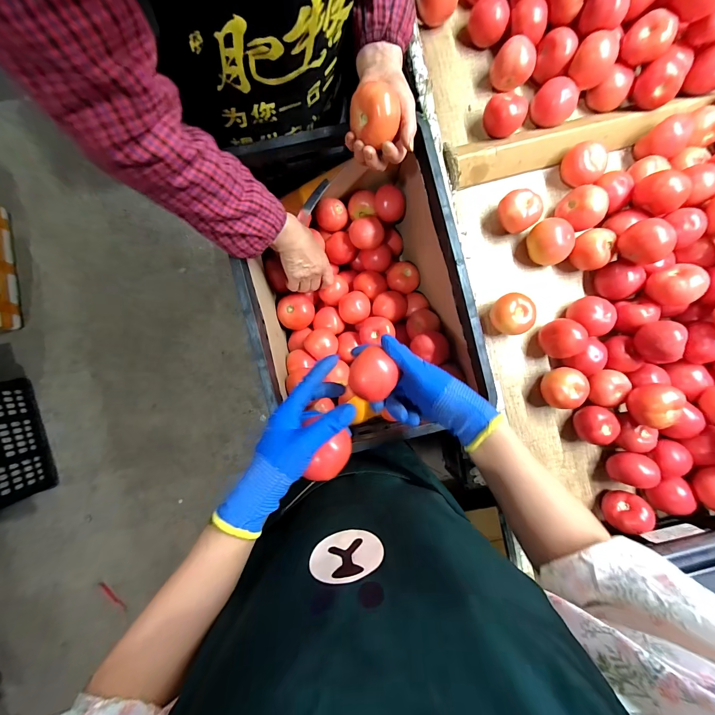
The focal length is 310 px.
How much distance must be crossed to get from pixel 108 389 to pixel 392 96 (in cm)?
133.4

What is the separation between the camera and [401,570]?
23.3cm

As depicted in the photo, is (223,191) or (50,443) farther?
(50,443)

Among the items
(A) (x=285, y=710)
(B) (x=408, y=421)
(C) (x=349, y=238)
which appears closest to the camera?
(A) (x=285, y=710)

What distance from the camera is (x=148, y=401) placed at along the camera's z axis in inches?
46.80

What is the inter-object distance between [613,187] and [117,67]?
653 millimetres

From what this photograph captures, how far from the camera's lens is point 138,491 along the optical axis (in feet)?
3.852

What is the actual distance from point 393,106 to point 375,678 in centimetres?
51.7

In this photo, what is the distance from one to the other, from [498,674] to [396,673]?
54mm

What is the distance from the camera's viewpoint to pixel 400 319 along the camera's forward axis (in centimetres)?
58.3

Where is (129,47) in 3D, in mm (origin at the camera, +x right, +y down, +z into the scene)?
(-181, -246, 243)

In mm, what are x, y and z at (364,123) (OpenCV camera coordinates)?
(8, -293, 383)

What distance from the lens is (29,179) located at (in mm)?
1145

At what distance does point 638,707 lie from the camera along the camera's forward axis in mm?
162

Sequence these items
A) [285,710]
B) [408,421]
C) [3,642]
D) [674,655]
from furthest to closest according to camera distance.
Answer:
[3,642], [408,421], [674,655], [285,710]

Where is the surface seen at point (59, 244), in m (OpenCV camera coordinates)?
(-1.121, -0.424, 1.154)

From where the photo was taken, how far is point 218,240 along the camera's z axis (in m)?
0.410

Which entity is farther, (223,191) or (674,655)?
(223,191)

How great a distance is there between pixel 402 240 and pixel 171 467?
3.928 ft

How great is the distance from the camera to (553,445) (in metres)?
0.529

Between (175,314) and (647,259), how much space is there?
1.361 m

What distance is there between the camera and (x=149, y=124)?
0.277m

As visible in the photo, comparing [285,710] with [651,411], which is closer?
[285,710]
